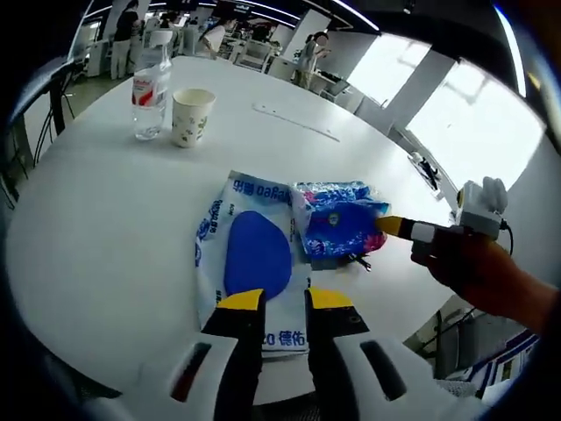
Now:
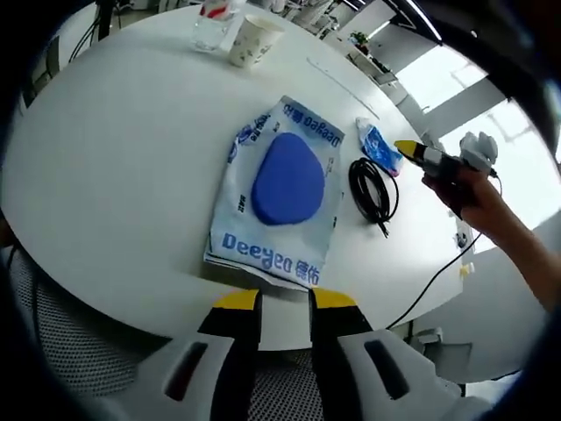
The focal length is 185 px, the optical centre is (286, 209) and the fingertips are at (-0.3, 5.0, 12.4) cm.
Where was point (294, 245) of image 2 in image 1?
[274, 318]
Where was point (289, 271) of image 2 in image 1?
[274, 343]
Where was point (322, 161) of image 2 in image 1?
[283, 227]
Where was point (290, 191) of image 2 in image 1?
[258, 272]
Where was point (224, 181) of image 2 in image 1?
[198, 287]
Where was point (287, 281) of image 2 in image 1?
[273, 352]
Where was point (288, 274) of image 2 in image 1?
[273, 346]
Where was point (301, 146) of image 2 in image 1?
[260, 219]
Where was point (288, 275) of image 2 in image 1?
[273, 347]
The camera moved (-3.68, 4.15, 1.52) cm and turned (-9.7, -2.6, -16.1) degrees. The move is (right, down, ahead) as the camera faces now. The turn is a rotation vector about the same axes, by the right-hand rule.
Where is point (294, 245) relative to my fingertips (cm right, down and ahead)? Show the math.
Same point in image 1: (274, 318)
Lens distortion: too large to triangulate
Depth ≈ 16.1 cm
Right of the camera = (x - centre x) · depth / focal length = (294 - 286) · 16.1 / 185 = 0.7 cm
Down from the camera = (y - centre y) · depth / focal length = (245 - 209) · 16.1 / 185 = 3.1 cm
Offset = (right, down, depth) - fingertips = (0.7, 3.1, 16.1) - (-0.3, 5.0, 12.4) = (1.0, -1.9, 3.7) cm
Between the fingers? no
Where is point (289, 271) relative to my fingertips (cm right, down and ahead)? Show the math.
Same point in image 1: (274, 343)
Lens distortion: too large to triangulate
Depth ≈ 13.8 cm
Right of the camera ≈ 0.3 cm
Down from the camera ≈ 4.8 cm
Offset = (right, down, depth) - fingertips = (0.3, 4.8, 13.8) - (-0.3, 5.0, 12.4) = (0.6, -0.2, 1.4) cm
Between the fingers? maybe
